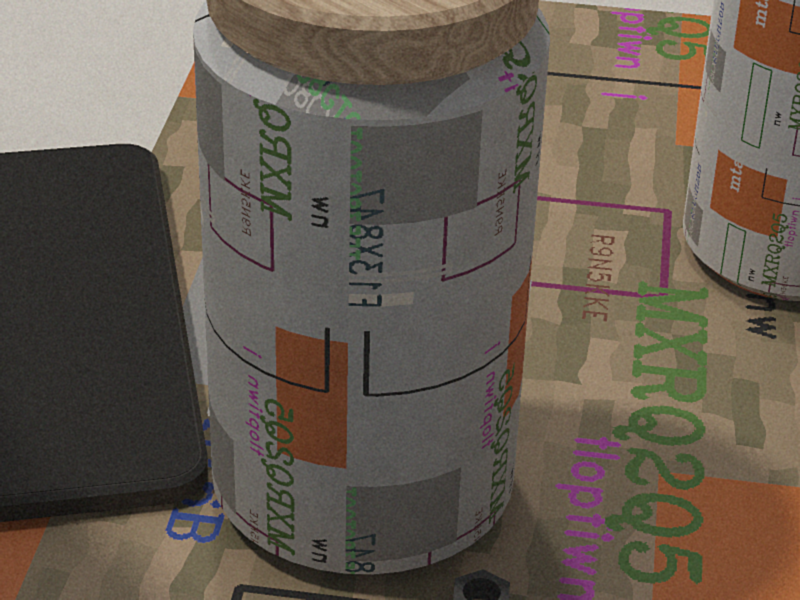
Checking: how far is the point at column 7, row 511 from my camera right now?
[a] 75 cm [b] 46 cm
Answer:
b
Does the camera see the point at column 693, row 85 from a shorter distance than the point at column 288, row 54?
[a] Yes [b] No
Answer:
b
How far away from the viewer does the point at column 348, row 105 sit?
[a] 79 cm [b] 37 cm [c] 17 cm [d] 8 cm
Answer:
b
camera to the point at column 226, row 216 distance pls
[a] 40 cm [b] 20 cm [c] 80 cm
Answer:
a
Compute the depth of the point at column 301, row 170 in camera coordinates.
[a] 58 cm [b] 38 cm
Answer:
b
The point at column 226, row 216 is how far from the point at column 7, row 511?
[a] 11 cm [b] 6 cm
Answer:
a
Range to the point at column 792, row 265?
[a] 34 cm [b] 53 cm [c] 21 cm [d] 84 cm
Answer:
b
